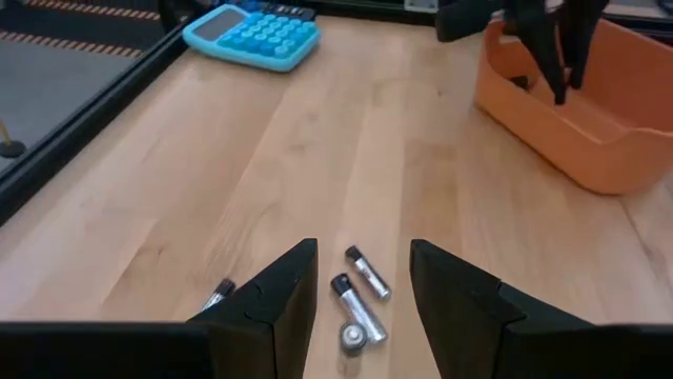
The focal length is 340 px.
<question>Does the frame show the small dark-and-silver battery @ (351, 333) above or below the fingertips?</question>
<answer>below</answer>
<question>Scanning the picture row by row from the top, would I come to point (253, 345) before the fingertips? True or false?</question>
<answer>false</answer>
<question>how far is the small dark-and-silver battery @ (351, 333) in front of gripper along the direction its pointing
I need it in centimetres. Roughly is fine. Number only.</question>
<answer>7</answer>
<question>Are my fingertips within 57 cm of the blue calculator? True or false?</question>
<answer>true</answer>
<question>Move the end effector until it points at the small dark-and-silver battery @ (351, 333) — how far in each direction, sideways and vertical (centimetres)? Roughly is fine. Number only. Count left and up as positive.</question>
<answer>+0, -10</answer>
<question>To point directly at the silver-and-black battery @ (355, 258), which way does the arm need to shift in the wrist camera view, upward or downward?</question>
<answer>down</answer>
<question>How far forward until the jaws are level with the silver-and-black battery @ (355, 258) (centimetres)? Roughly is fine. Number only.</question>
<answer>11</answer>
